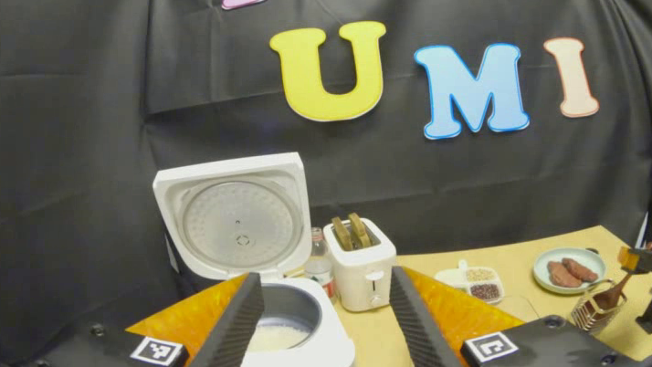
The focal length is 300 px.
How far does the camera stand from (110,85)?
0.76m

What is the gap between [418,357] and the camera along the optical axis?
0.298ft

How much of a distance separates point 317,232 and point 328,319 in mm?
288

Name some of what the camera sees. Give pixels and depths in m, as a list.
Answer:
- rice cooker [287,354]: 0.339 m

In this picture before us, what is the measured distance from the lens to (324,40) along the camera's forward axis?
826 millimetres

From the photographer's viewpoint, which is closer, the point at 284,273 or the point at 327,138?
the point at 284,273

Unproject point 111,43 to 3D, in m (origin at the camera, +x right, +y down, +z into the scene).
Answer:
(-0.797, -0.549, 0.732)

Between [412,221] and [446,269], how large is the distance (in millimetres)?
231

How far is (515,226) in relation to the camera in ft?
2.85

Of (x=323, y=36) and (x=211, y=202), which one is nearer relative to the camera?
(x=211, y=202)

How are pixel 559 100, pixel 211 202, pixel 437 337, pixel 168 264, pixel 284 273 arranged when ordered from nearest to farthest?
pixel 437 337, pixel 211 202, pixel 284 273, pixel 559 100, pixel 168 264

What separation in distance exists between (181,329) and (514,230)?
1.07 m

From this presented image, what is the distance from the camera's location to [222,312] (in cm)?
10.7

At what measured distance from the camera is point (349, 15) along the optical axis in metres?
0.80

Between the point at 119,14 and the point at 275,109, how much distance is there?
80.4cm

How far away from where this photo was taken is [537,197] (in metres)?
0.82

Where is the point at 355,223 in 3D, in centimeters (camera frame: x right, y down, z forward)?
(7.1, 11.0, 69.8)

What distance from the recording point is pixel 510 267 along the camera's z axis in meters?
0.67
